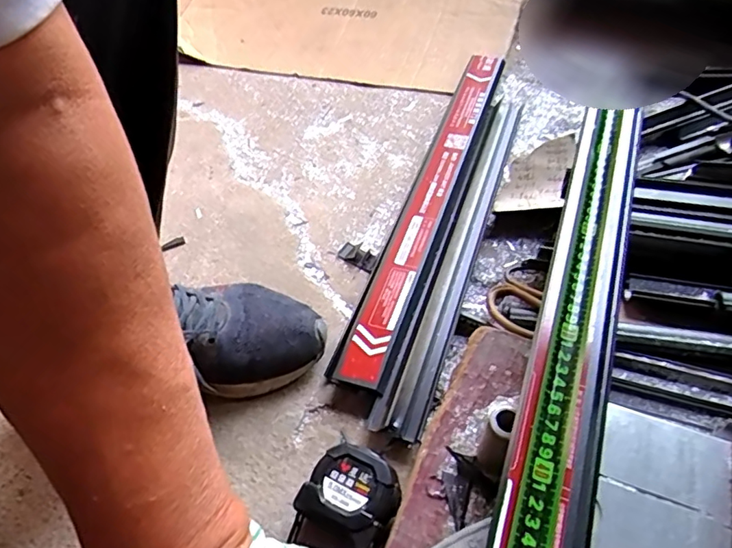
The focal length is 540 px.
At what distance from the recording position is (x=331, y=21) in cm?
90.4

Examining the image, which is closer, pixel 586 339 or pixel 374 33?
pixel 586 339

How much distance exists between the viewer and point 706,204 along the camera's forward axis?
525mm

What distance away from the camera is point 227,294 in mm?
515

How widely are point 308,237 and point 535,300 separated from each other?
26.0 centimetres

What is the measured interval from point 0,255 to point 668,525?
36.7 centimetres

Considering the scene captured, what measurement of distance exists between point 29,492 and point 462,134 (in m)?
0.582

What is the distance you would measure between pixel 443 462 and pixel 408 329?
5.39 inches

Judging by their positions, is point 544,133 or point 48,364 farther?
point 544,133

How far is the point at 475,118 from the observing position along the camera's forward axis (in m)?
0.683

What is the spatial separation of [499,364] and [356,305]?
16.0 centimetres

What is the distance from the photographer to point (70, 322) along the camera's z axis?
21.0 centimetres

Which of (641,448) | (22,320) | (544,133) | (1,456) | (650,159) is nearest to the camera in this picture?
(22,320)

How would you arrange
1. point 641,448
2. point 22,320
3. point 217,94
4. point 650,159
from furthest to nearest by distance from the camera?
point 217,94
point 650,159
point 641,448
point 22,320

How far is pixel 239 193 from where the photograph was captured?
676mm

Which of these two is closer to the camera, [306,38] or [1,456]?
[1,456]

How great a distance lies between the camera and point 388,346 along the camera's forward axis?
49.3 cm

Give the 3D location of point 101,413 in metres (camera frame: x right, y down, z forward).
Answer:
(-0.108, 0.057, 0.221)

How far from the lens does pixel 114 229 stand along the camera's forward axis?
0.216 meters

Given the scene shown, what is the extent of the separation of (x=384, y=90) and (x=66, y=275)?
658 millimetres

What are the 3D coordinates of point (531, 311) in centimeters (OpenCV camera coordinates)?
(15.8, 3.6, 51.5)

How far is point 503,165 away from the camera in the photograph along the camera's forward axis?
0.662 meters

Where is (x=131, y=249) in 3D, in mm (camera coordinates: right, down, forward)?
(-97, -10, 224)
